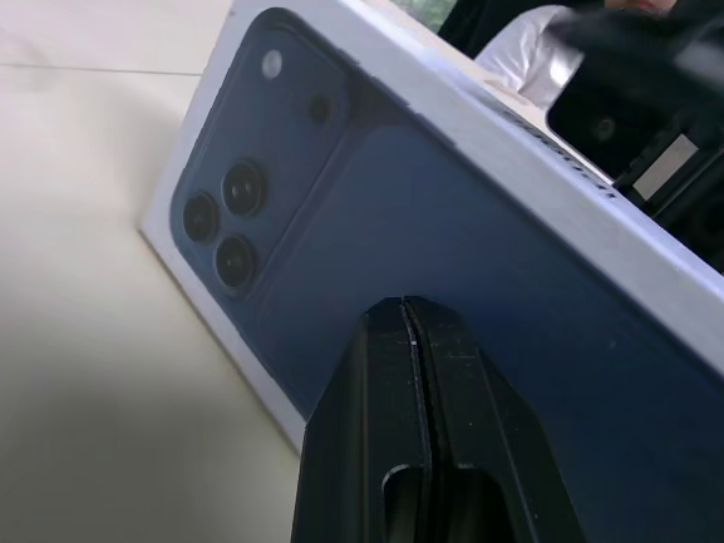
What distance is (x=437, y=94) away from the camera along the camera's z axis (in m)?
0.095

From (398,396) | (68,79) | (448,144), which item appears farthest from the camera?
(68,79)

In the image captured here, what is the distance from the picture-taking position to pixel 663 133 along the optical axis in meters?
0.142

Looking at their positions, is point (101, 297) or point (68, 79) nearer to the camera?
point (101, 297)

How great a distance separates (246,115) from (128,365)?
0.069 metres

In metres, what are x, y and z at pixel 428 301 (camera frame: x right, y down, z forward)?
(0.013, 0.006, 0.098)

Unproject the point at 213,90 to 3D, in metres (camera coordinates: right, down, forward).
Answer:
(-0.039, -0.047, 0.128)

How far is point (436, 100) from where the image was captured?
95 mm

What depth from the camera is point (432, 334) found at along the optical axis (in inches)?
3.30

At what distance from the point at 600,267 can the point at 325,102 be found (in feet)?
0.219

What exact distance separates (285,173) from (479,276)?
0.175 ft

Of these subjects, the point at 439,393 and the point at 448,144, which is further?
the point at 448,144

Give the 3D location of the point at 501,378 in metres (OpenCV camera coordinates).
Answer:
(0.021, 0.016, 0.075)

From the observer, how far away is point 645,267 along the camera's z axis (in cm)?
7.9

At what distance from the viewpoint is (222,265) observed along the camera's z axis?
0.132m

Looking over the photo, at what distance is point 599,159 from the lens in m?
0.167

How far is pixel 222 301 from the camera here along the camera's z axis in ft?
0.454

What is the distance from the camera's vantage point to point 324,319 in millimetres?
113

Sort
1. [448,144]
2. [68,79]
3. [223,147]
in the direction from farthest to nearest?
1. [68,79]
2. [223,147]
3. [448,144]

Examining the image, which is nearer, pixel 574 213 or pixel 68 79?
pixel 574 213

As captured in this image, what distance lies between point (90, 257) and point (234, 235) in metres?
0.048

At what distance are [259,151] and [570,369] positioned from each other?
85mm

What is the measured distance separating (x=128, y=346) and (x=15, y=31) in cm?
17.1
